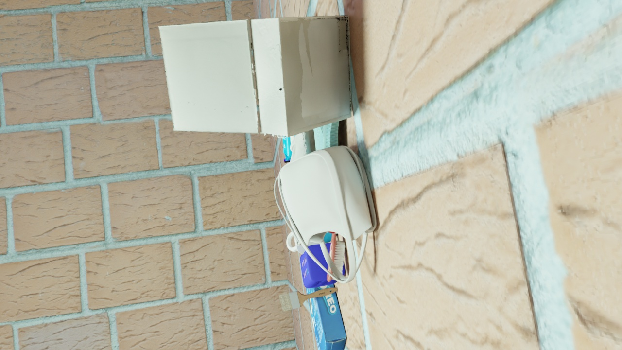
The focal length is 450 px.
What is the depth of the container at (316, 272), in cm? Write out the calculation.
Edges: (301, 273), (344, 266)
True size across the view ≈ 10.0 cm
Apparent size = sqrt((344 - 301)^2 + (273 - 266)^2) = 44 px
Distance = focal length * true size / apparent size = 450 * 10.0 / 44 = 102.3 cm
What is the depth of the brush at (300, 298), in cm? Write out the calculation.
Edges: (280, 302), (337, 290)
True size across the view ≈ 14.2 cm
Apparent size = sqrt((337 - 280)^2 + (302 - 290)^2) = 58 px
Distance = focal length * true size / apparent size = 450 * 14.2 / 58 = 110.2 cm
